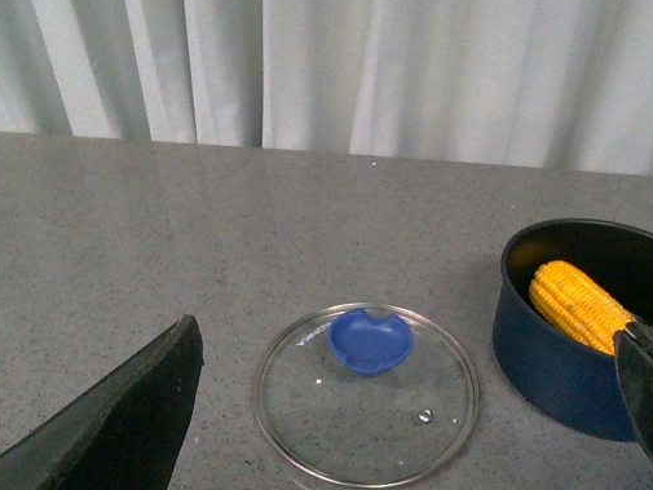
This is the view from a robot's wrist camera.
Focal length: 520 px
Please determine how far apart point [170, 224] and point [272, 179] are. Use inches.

Approx. 6.3 in

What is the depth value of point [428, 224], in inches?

Approx. 23.2 in

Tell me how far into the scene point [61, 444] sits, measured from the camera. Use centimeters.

Approx. 6.9 cm

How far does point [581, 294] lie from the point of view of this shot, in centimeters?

Approx. 39.0 cm

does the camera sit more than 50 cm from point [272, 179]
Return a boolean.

True

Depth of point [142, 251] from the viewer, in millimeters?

Approx. 554 mm

